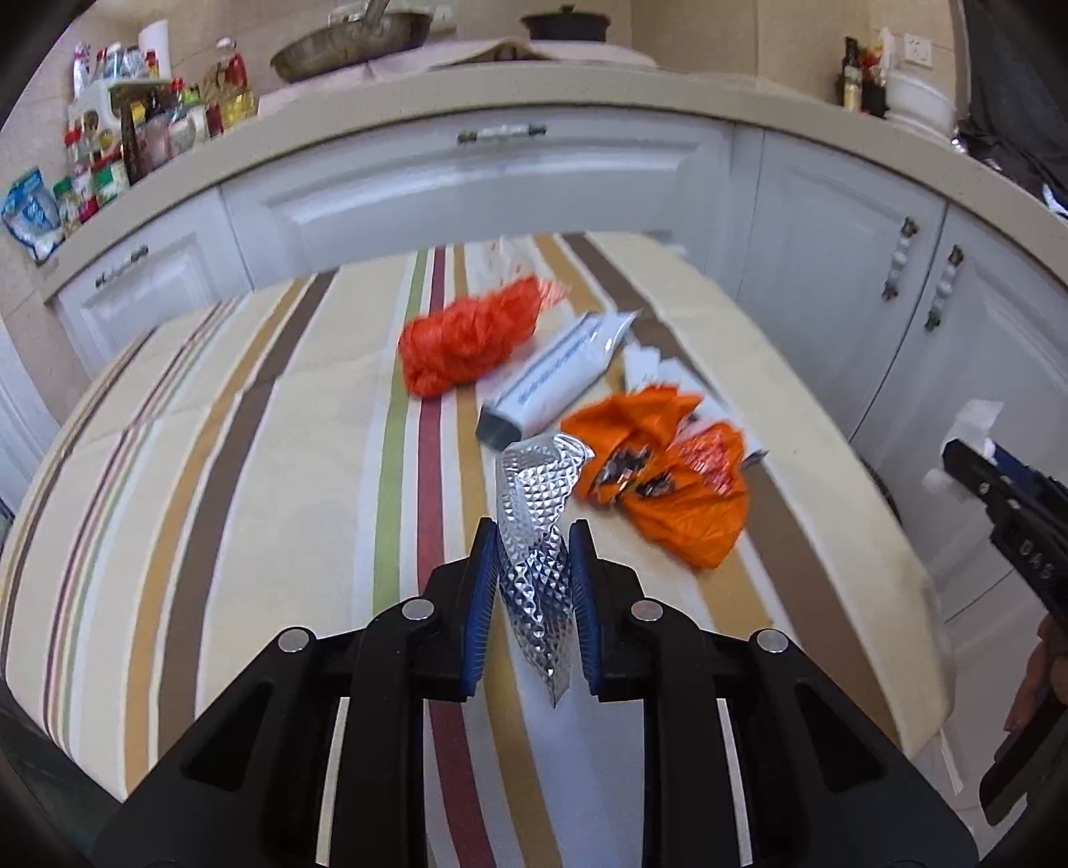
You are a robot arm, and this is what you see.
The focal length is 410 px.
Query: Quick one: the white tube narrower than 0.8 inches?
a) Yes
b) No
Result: b)
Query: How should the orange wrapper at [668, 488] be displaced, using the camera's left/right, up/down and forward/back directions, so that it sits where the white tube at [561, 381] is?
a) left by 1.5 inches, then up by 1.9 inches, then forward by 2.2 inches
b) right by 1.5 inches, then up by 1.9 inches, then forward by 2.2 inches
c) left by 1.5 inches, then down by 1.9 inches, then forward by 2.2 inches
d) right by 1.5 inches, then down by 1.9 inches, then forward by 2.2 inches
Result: a)
